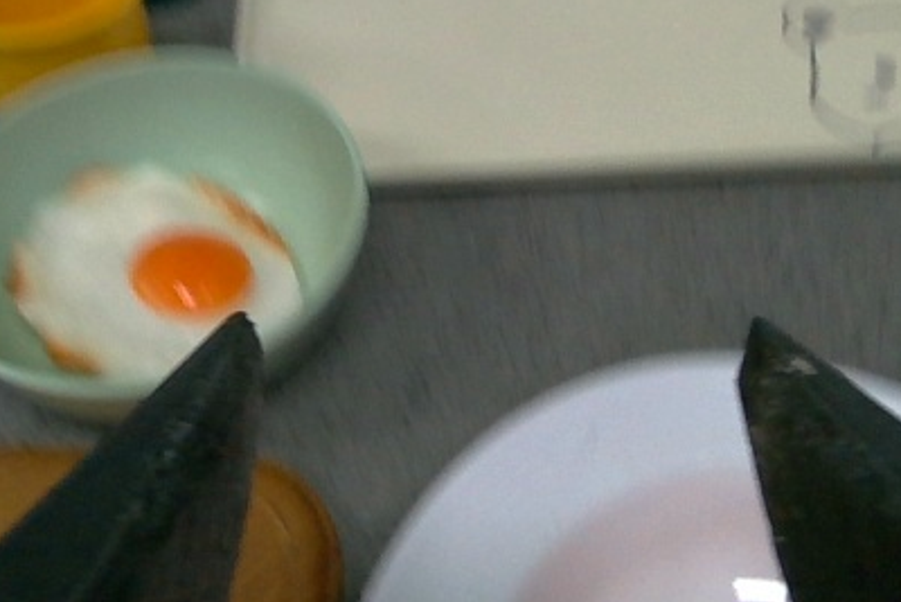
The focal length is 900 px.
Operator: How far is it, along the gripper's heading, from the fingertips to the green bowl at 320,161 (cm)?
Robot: 18.8 cm.
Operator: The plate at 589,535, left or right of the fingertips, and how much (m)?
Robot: Right by 0.039 m.
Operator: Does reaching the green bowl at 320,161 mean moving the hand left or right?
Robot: Left.
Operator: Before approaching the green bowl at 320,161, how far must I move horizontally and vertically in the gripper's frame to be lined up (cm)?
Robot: Left by 3.9 cm, down by 7.8 cm.
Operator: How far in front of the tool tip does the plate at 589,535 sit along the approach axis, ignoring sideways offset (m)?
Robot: 0.082 m.
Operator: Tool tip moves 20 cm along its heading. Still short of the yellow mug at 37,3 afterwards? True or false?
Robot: True.
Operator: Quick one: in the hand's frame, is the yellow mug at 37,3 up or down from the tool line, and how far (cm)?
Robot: Down by 5.2 cm.
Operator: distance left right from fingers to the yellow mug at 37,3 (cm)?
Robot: Left by 16.1 cm.
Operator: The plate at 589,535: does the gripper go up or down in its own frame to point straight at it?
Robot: Down.
